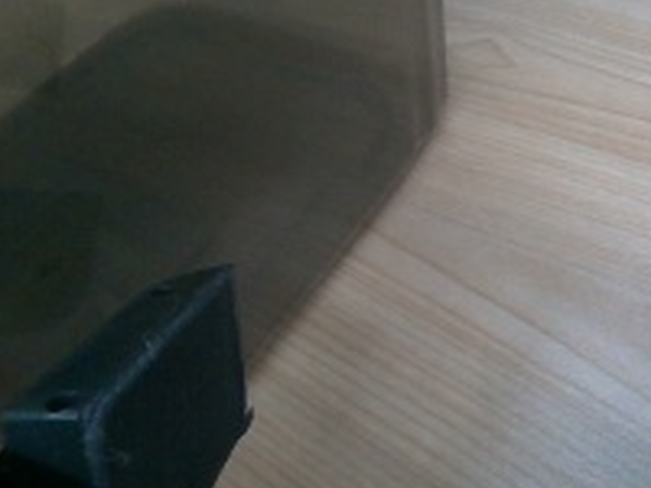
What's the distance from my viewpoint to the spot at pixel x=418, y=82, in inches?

6.7 in

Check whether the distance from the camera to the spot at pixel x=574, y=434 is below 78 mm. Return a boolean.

False

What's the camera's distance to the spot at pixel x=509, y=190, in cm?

16.3 cm

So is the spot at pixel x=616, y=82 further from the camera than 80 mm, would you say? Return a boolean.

True

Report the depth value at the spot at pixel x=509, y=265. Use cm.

15.1 cm

